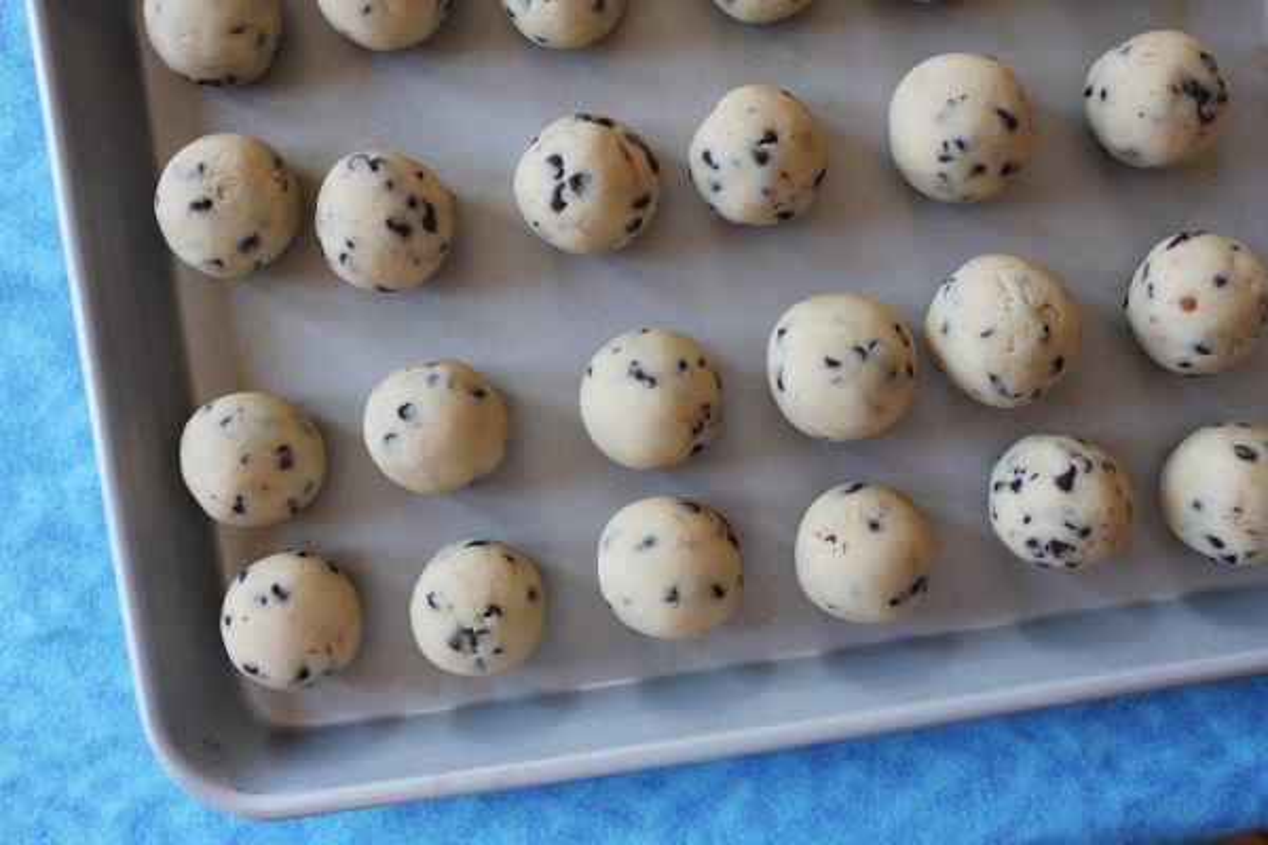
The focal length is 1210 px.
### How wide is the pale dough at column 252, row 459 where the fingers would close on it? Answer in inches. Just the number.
1.2

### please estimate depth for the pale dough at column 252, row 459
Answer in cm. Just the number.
26.0

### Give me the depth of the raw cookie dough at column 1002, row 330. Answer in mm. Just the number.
252

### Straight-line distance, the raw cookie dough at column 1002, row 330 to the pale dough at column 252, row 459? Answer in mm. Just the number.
161

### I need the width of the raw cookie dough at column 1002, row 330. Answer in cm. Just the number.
3.2

